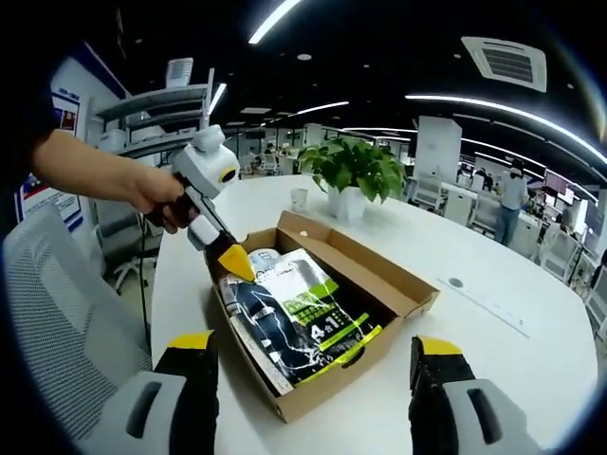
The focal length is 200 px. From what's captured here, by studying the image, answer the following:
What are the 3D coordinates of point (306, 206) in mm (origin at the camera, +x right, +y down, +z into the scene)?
(-29, -160, 861)

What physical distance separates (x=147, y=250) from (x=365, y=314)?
2.366 m

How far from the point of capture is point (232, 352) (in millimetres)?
230

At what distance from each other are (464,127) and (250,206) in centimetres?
653.5

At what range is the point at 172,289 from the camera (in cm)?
32.4

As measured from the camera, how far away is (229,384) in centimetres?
18.4

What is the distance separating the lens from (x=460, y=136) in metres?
3.891

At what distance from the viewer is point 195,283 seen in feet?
1.153

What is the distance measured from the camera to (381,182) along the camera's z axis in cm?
62.7

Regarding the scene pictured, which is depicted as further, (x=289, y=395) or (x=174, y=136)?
(x=174, y=136)

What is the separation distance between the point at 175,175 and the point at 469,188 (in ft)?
18.604

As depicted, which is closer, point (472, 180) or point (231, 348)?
point (231, 348)

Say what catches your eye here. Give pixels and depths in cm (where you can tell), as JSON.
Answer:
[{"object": "table", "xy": [493, 378]}, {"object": "box", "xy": [332, 389], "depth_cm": 16.3}, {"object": "potted plant", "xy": [356, 172], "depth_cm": 60.3}, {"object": "pouch", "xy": [303, 318], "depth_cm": 20.5}, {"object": "grey mesh chair", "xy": [57, 313]}]

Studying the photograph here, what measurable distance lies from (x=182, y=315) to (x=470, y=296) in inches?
22.92

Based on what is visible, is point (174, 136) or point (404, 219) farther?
point (174, 136)

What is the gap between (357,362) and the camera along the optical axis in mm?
159

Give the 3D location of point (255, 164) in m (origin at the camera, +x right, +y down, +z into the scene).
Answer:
(-1.733, -2.359, 5.505)

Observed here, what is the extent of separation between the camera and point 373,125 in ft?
16.916
